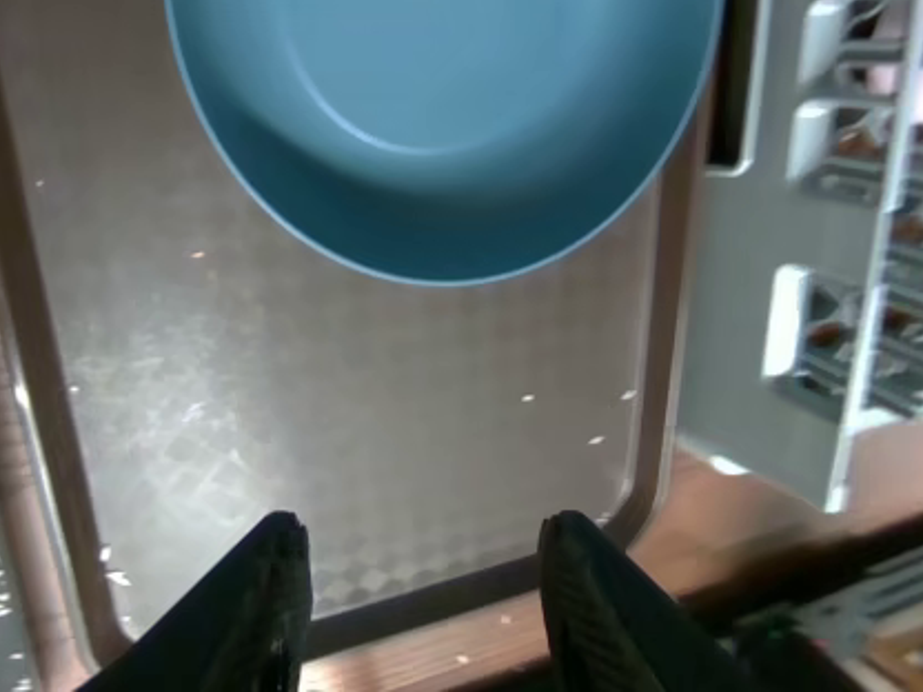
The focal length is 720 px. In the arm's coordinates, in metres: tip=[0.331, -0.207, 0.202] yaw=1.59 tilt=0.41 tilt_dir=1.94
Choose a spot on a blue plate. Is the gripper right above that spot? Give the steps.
Blue plate: at (444, 45)
Spot straight below the gripper: (211, 225)
Gap right in the picture ≈ 0.095 m
Gap up in the picture ≈ 0.067 m
Picture right, in the arm's axes = (cos(yaw), sin(yaw)) = (cos(1.59), sin(1.59)) = (-0.019, 1.000)
Picture up, in the arm's axes = (-sin(yaw), cos(yaw)) = (-1.000, -0.019)
Move = gap right × picture right + gap up × picture up = 0.095 × (-0.019, 1.000) + 0.067 × (-1.000, -0.019) = (-0.069, 0.094) m
Goal = tip + move = (0.331, -0.207) + (-0.069, 0.094) = (0.262, -0.113) m
Distance to move = √((-0.069)² + 0.094²) = 0.117 m
Lined up (within 0.02 m)? 0.117 ≥ 0.02, so no
